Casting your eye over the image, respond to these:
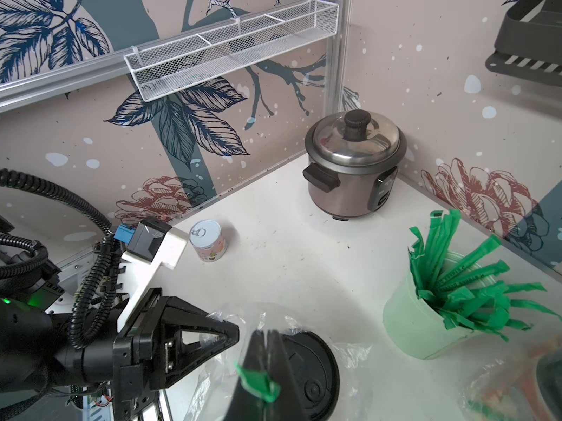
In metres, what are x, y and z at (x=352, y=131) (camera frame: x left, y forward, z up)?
(-0.142, 0.487, 0.149)

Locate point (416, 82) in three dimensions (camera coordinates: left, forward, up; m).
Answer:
(-0.316, 0.580, 0.283)

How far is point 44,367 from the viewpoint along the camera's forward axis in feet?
0.570

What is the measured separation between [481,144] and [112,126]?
79.2 centimetres

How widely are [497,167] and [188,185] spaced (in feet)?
2.432

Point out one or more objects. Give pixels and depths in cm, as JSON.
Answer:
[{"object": "black lid", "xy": [309, 379], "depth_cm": 25.3}]

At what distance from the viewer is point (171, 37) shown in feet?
1.486

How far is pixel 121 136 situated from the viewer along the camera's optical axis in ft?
1.656

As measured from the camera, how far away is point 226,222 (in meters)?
0.627

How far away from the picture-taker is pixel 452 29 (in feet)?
1.581

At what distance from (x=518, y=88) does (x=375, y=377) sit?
53.6 cm

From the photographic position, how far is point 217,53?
474mm

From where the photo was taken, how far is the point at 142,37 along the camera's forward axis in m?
0.431

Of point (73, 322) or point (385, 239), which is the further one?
point (385, 239)

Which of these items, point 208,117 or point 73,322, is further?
point 208,117

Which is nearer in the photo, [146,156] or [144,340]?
[144,340]

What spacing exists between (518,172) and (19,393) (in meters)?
0.772

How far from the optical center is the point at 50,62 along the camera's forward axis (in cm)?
37.7
